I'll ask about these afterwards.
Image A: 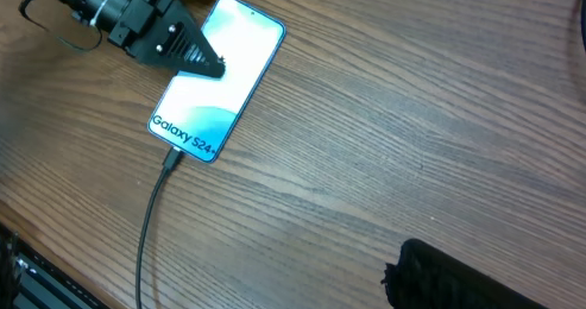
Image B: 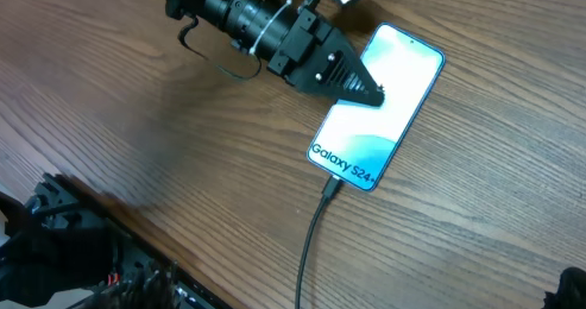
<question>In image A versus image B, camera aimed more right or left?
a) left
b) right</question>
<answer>b</answer>
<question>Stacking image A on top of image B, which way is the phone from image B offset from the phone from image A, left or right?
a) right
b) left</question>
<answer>a</answer>
